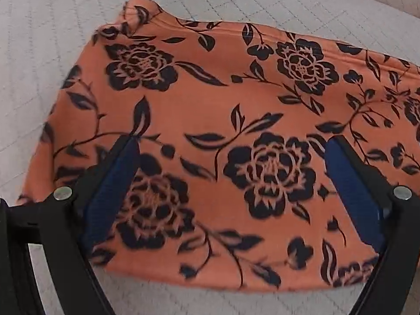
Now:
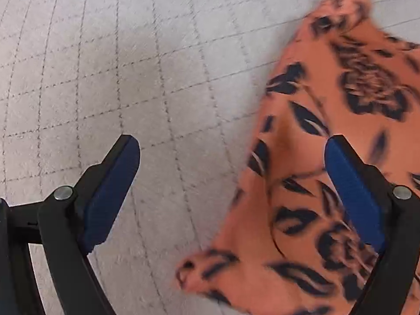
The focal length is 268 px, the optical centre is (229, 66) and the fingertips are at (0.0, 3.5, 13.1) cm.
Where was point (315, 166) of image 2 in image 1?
[88, 134]
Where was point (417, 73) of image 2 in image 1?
[209, 48]
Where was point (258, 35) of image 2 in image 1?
[73, 53]
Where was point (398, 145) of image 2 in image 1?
[161, 112]
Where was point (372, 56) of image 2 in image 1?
[156, 45]
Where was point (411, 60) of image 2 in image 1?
[208, 38]
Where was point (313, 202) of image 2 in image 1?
[88, 162]
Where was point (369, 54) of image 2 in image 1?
[154, 44]
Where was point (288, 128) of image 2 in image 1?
[67, 110]
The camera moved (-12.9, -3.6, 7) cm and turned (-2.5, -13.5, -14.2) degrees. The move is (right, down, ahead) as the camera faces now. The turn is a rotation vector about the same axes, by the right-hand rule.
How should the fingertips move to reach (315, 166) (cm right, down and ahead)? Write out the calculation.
Match in image 1: (88, 134)
Lens distortion: too large to triangulate
Depth ≈ 14.7 cm
Right of the camera ≈ 5.1 cm
Down from the camera ≈ 6.0 cm
Offset = (right, down, depth) - fingertips = (5.1, 6.0, 14.7) - (0.0, 3.5, 13.1) = (5.1, 2.5, 1.6) cm
Between the fingers? no
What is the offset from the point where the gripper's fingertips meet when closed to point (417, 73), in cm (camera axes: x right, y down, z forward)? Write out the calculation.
Match in image 1: (209, 48)
Lens distortion: too large to triangulate
Depth ≈ 20.1 cm
Right of the camera ≈ 17.1 cm
Down from the camera ≈ 0.6 cm
Offset = (right, down, depth) - fingertips = (17.1, 0.6, 20.1) - (0.0, 3.5, 13.1) = (17.1, -2.9, 7.0) cm
Between the fingers? no
